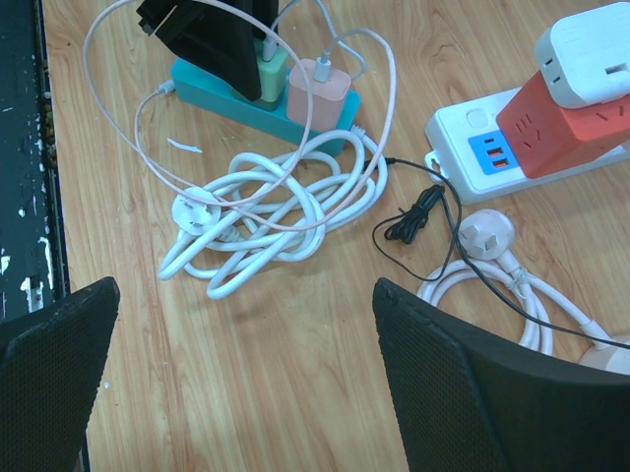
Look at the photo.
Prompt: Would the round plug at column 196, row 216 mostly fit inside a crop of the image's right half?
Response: no

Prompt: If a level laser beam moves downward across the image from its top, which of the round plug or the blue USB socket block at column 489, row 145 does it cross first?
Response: the blue USB socket block

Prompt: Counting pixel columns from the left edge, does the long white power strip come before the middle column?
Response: no

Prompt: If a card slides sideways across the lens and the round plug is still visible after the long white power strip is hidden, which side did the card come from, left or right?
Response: right

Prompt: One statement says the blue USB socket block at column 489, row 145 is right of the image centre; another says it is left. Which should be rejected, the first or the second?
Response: the second

